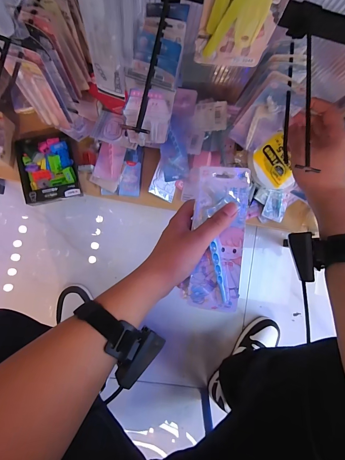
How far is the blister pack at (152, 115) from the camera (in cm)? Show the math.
Edges: (153, 87), (153, 146)
Physical size ≈ 9.8 cm
Size in pixels = 146 - 87 = 59 px
Focal length ≈ 260 px
Depth = focal length × physical size / size in pixels = 260 × 9.8 / 59 = 43.2 cm
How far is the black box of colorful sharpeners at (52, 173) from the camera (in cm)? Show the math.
Edges: (41, 135), (54, 200)
Physical size ≈ 16.5 cm
Size in pixels = √((54 - 41)² + (200 - 135)²) = 66 px
Depth = focal length × physical size / size in pixels = 260 × 16.5 / 66 = 65.0 cm
